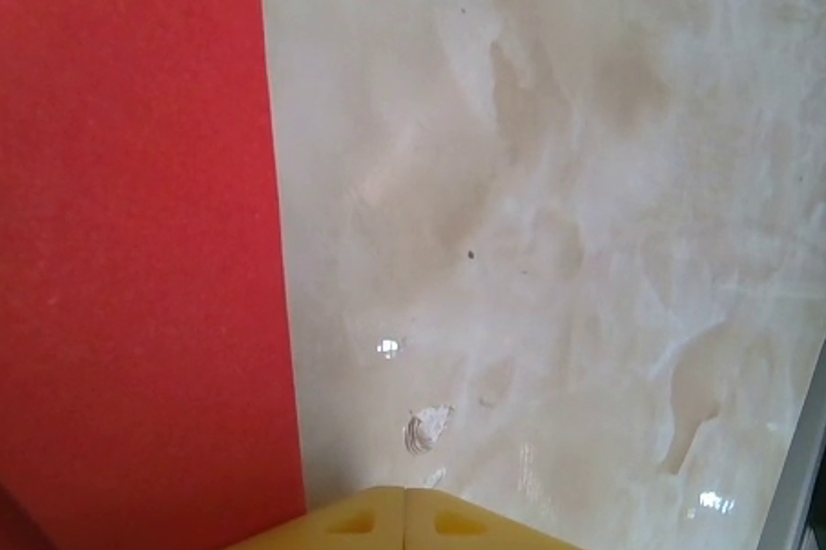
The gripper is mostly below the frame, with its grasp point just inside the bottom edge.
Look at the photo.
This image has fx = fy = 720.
1. Left of the end effector or right of it, where's the red sheet located at (55, 224)?
left
